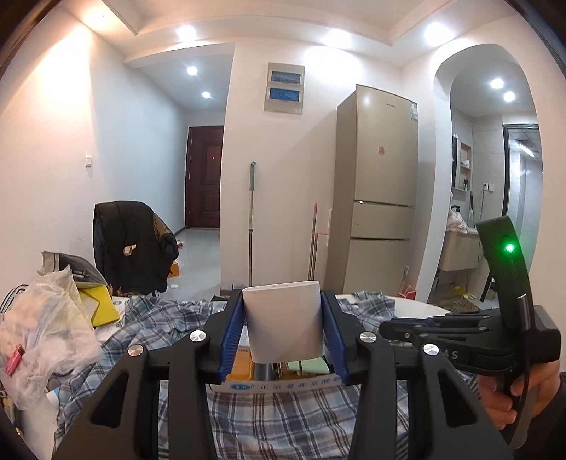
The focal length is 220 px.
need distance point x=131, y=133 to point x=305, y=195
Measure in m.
They're about 2.157 m apart.
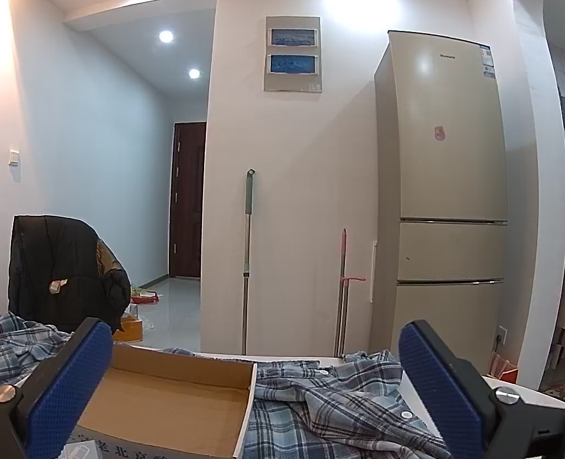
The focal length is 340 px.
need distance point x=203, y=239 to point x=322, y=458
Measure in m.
They're about 1.619 m apart.
